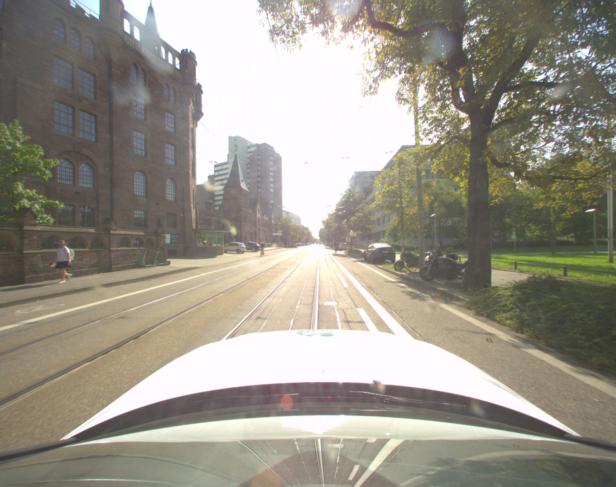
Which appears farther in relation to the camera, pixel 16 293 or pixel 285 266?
pixel 285 266

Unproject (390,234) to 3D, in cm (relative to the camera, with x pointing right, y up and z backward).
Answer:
(1167, 111, -3432)

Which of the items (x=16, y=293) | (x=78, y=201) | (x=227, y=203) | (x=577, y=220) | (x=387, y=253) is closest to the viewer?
(x=16, y=293)

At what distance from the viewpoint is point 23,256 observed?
340 inches

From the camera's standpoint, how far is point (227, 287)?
26.3ft

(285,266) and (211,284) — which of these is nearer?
(211,284)

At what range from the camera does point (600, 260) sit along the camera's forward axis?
41.3 feet

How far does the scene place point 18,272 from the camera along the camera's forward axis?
335 inches

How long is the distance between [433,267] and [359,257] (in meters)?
14.2

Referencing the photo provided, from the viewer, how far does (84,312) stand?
532 centimetres

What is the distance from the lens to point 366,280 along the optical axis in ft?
30.9

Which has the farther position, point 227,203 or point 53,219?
point 227,203

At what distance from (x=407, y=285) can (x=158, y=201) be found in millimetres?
25229

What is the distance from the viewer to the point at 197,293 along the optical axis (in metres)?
7.13

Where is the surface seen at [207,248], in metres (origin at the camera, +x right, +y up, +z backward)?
(-12.78, -0.74, -28.18)

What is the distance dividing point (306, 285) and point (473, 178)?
6.27 meters

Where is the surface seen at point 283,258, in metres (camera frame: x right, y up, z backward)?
(-2.91, -1.65, -23.55)

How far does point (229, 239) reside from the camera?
40778 millimetres

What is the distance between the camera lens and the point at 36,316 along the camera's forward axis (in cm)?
511

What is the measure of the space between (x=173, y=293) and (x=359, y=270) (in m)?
9.13

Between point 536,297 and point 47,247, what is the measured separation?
16.1 metres

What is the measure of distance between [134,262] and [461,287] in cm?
1665

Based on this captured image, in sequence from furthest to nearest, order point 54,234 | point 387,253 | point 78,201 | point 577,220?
point 577,220, point 78,201, point 387,253, point 54,234
